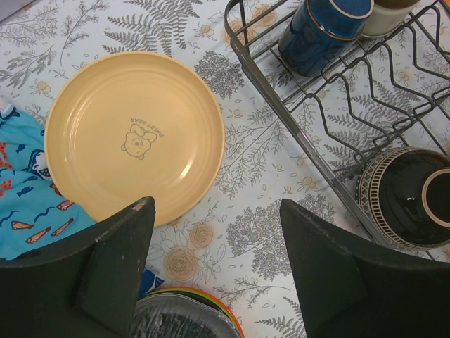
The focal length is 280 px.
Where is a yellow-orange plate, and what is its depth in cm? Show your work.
Location: (134, 134)
Opposite edges: (46, 131), (224, 144)
Size in the image = √((224 − 46)² + (144 − 131)²) = 178 px
Physical size ≈ 19.8 cm
Distance from the camera = focal length × physical size / size in the image = 280 × 19.8 / 178 = 31.1 cm
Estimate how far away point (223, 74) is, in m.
0.339
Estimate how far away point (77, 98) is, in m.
0.316
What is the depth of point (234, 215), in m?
0.325
